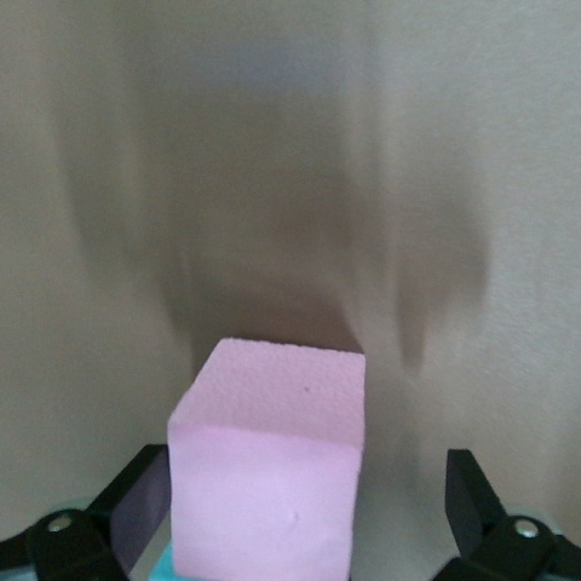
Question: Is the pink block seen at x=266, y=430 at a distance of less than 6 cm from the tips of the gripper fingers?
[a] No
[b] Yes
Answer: b

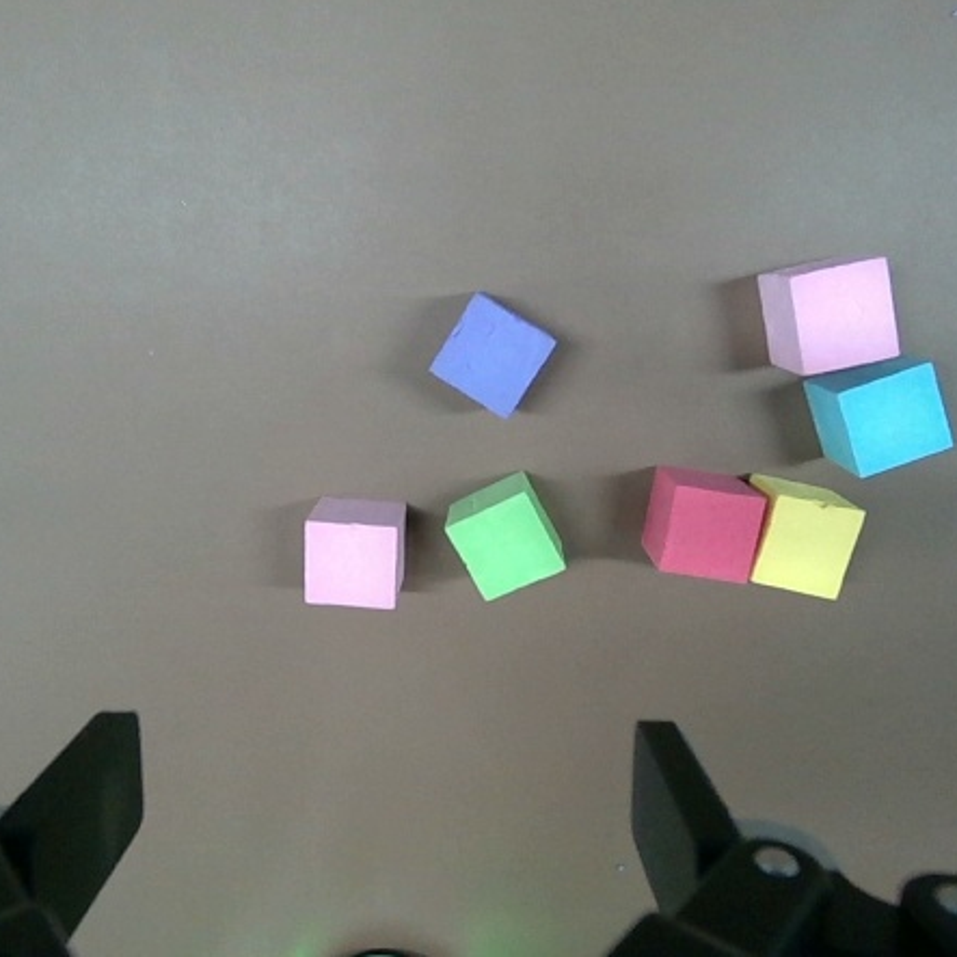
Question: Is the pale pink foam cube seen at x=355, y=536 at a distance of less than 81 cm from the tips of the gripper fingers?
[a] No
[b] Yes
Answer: b

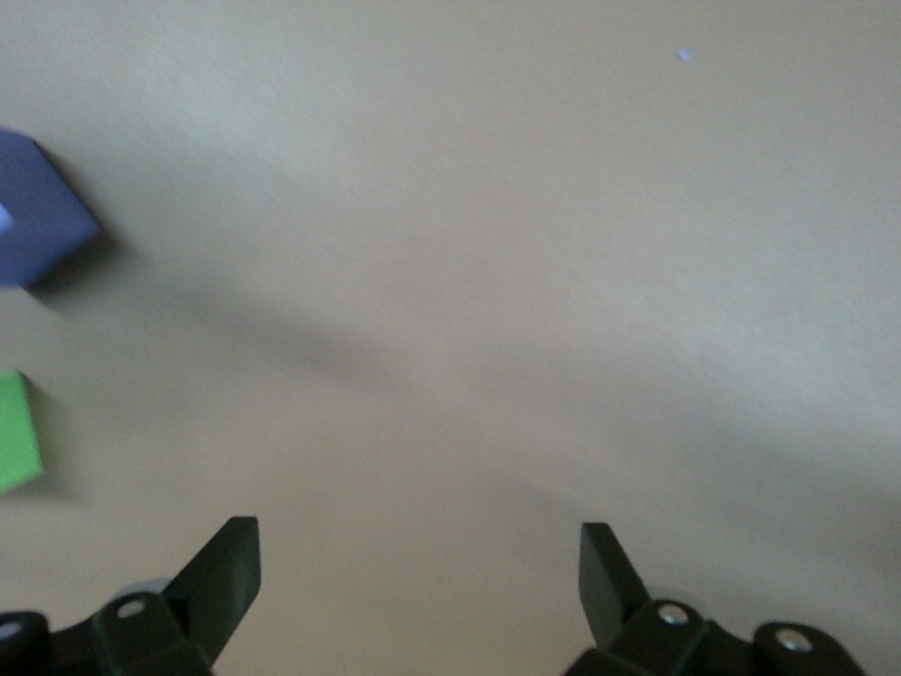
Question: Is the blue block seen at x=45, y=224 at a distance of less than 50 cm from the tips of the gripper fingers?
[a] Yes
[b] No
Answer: a

